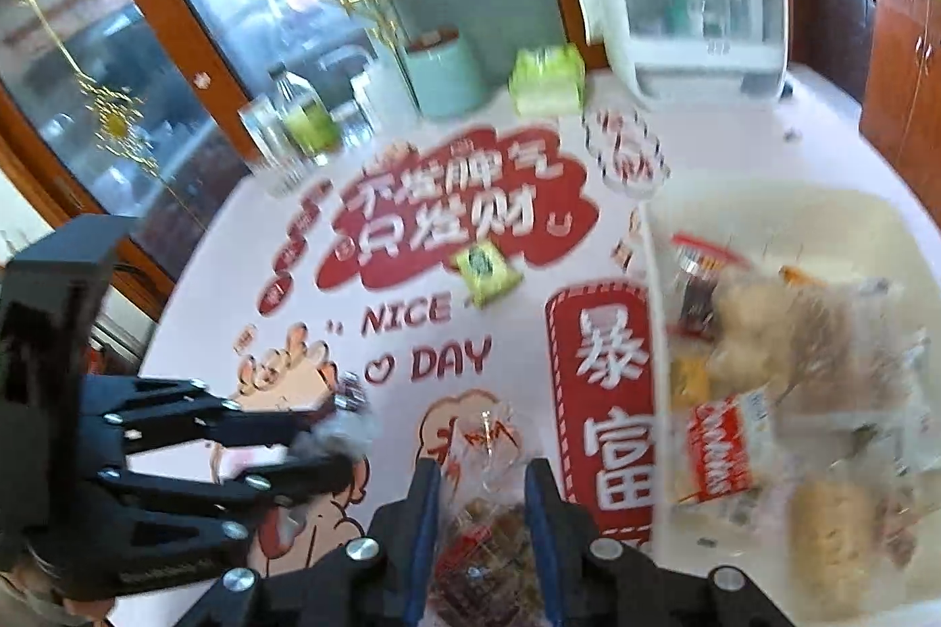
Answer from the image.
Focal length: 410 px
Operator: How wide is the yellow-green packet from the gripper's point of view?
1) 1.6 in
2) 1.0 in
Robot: 1
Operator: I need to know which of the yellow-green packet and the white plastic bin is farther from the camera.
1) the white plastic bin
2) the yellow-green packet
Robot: 2
